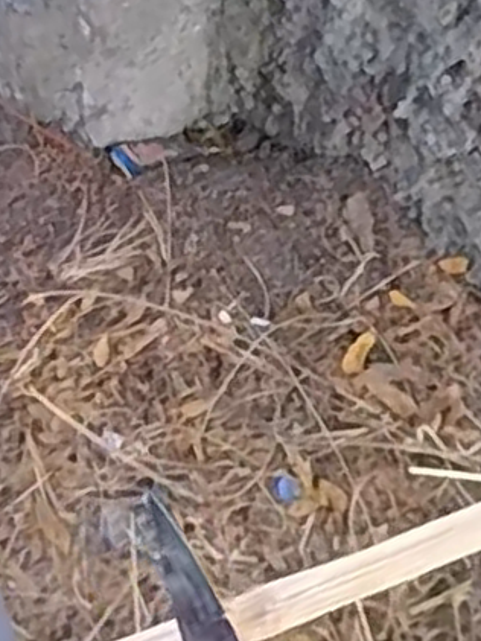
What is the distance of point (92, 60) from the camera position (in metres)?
1.054

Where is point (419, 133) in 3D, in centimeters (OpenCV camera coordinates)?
(19.6, -20.7, 104.1)

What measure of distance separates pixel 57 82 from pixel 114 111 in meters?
0.092

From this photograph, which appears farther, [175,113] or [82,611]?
[175,113]

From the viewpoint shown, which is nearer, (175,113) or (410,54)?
(410,54)

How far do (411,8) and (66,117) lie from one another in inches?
16.65

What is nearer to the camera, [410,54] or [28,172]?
[410,54]

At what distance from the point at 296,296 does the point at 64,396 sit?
28.2 centimetres

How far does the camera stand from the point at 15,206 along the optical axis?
1.133 meters

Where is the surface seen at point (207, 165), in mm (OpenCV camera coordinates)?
(-41, -195, 1170)

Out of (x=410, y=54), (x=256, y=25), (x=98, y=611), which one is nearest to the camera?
(x=98, y=611)

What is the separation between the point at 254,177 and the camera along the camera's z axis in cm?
115.2

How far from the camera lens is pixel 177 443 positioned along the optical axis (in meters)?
0.983

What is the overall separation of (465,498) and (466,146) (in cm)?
35.7

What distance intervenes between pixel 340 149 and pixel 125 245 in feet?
0.946

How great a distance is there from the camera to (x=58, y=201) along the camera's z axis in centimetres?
112.0

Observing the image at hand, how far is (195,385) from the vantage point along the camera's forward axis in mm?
1018

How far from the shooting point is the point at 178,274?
1.077 metres

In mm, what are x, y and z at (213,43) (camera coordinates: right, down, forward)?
(-33, -358, 1185)

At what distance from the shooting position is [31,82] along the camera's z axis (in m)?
1.093

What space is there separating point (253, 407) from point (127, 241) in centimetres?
24.6

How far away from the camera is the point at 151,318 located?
3.458ft

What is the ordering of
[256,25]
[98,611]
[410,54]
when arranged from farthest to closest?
[256,25] → [410,54] → [98,611]
